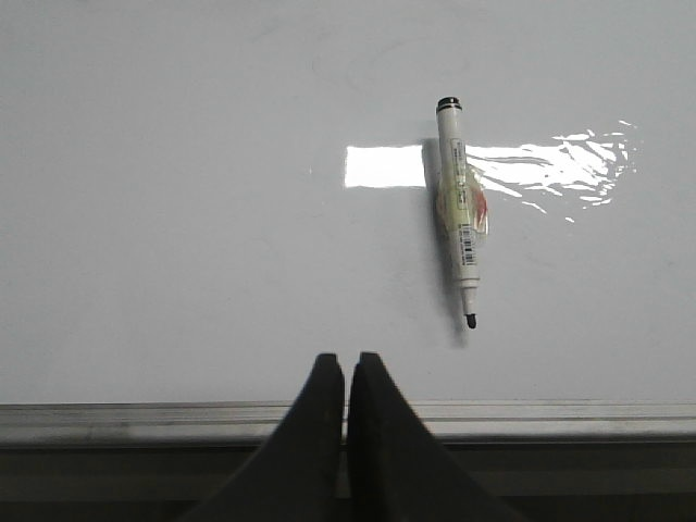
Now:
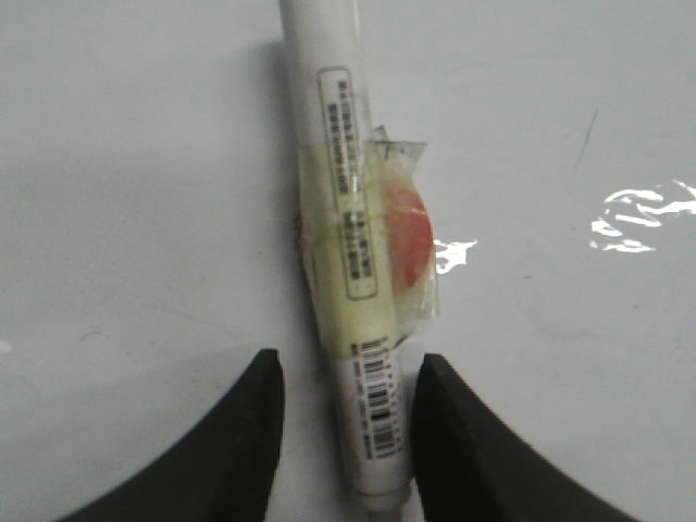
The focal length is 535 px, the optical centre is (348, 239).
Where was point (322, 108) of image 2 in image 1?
[451, 149]
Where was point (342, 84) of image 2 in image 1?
[458, 143]
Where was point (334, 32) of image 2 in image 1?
[459, 129]
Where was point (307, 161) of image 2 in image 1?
[444, 166]
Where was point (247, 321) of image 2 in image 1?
[409, 227]
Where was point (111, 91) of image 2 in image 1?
[375, 145]
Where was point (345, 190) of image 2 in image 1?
[458, 174]
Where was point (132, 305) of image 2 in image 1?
[369, 213]
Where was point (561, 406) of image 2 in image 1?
[532, 287]
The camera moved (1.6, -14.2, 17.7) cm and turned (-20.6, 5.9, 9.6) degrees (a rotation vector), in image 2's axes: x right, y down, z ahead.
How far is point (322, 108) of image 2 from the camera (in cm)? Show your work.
Same point in image 1: (451, 149)
Lens distortion: small
Without the rotation = (451, 149) rotated by (20.6, -5.9, -9.6) degrees = (369, -82)
Shift in y = -82 - 108 = -190 px
Pixels from centre = -82 - 239 = -321 px
Depth = (focal length * move down - pixels from centre * move ahead) / shift = (535 * (-14.2) - (-321) * 17.7) / (-190) = (-7597 - (-5681.7)) / (-190) = -1915.3 / (-190) = 10.1 cm
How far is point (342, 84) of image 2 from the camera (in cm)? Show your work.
Same point in image 1: (458, 143)
Lens distortion: small
Without the rotation = (458, 143) rotated by (20.6, -5.9, -9.6) degrees = (376, -91)
Shift in y = -91 - 84 = -175 px
Pixels from centre = -91 - 239 = -330 px
Depth = (focal length * move down - pixels from centre * move ahead) / shift = (535 * (-14.2) - (-330) * 17.7) / (-175) = (-7597 - (-5841)) / (-175) = -1756 / (-175) = 10.0 cm
